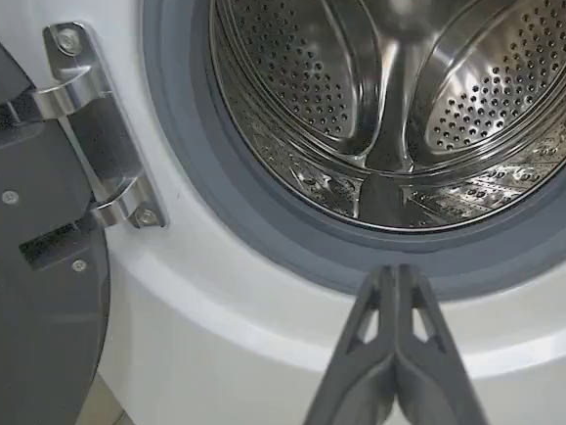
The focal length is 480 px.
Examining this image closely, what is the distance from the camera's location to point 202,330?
41.9 centimetres

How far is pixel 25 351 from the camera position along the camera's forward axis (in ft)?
1.103

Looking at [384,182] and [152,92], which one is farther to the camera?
[384,182]

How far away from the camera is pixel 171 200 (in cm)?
38.0

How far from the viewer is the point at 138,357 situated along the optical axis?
1.496 feet

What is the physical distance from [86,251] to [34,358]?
0.252 feet

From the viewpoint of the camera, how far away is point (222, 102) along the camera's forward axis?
0.392 meters

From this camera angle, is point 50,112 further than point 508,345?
No

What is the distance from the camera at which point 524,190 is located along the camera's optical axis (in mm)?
392

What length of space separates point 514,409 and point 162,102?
394 millimetres

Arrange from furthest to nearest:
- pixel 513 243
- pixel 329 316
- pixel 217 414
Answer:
pixel 217 414 > pixel 329 316 > pixel 513 243

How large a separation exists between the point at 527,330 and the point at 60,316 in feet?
1.152

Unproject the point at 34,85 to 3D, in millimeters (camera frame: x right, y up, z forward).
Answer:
(-138, 71, 317)

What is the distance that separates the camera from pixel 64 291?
1.103ft

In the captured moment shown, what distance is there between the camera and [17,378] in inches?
13.34

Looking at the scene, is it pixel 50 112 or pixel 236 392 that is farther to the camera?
pixel 236 392

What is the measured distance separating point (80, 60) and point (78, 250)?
11.5cm

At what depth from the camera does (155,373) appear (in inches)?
18.25

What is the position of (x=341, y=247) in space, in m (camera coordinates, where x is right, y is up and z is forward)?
(0.049, -0.030, 0.414)

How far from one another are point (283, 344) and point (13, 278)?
20.5 centimetres

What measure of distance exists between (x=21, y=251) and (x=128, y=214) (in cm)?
6.5

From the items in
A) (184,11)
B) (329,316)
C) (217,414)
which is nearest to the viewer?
(184,11)

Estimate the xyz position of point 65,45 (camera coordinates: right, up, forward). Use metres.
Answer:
(-0.124, 0.097, 0.324)
